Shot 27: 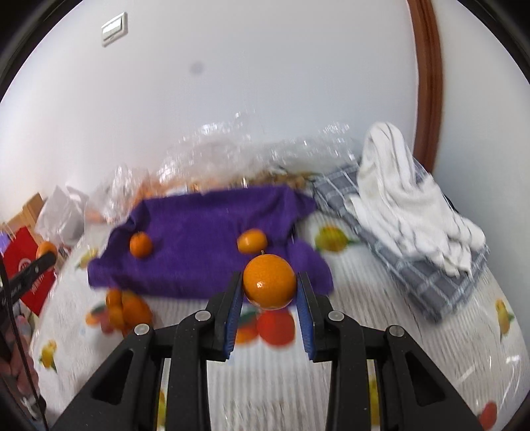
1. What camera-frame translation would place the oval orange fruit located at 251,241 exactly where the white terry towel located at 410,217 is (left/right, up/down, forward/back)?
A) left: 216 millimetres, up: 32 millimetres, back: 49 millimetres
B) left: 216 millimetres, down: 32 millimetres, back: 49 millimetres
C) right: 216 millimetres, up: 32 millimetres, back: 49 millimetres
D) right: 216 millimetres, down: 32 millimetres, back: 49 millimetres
C
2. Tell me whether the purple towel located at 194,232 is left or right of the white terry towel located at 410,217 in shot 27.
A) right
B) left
B
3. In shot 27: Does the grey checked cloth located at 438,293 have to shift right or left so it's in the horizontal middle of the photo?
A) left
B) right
A
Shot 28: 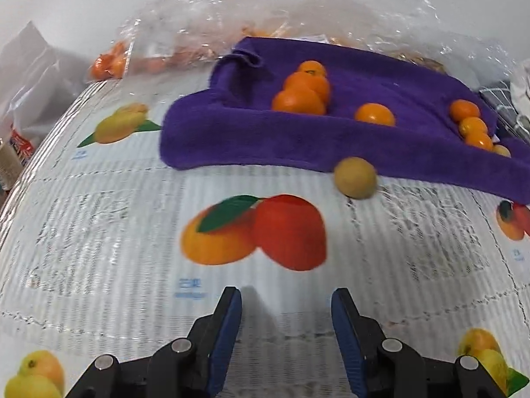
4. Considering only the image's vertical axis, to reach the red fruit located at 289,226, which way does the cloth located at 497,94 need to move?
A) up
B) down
B
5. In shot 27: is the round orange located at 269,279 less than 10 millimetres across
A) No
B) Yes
A
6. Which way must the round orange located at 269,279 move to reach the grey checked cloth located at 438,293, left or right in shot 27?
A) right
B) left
A
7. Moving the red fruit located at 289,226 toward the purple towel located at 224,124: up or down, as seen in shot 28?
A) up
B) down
A
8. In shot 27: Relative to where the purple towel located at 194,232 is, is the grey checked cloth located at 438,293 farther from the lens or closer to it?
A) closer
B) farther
A
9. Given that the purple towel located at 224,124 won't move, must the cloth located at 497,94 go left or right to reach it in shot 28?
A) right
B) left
B
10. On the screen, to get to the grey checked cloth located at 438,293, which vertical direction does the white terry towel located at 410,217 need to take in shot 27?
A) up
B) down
B
